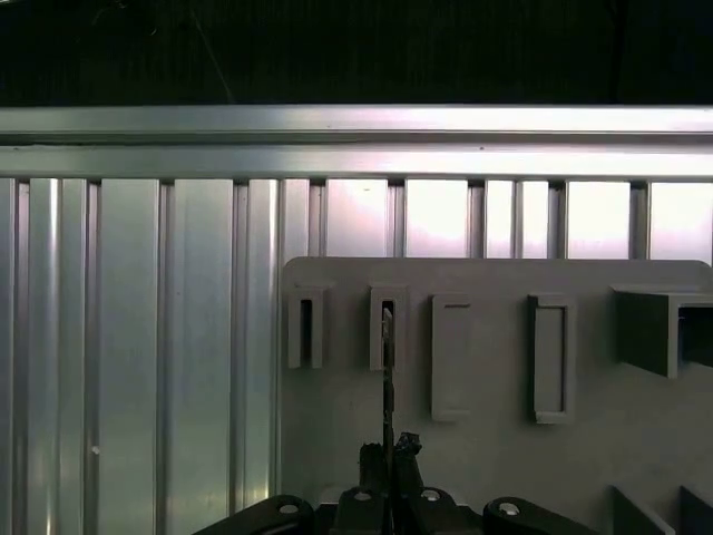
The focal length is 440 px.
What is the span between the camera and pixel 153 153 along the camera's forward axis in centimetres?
22.6

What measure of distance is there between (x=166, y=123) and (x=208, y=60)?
0.944 m

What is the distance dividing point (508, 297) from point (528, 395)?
48mm

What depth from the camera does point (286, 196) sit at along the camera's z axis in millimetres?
223

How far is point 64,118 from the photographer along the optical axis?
0.228 m

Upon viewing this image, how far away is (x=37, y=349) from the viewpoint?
23.0 centimetres

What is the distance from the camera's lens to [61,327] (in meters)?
0.229

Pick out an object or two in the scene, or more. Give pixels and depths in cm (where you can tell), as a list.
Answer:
- flat grey plastic tray (490, 447): 21.3 cm
- raised blocks (384, 328)

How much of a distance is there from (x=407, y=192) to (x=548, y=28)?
1.020 m

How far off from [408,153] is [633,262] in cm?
12.0

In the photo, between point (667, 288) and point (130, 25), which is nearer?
point (667, 288)

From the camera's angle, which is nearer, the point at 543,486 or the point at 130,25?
the point at 543,486

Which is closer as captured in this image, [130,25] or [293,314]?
[293,314]

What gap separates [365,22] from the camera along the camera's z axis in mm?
1013

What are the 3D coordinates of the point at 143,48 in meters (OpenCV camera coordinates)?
(-0.503, -0.535, 1.038)

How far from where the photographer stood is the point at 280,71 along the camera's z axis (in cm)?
102.3

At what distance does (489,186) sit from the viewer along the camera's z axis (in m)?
0.218

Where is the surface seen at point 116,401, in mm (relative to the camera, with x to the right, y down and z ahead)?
(-125, 67, 229)
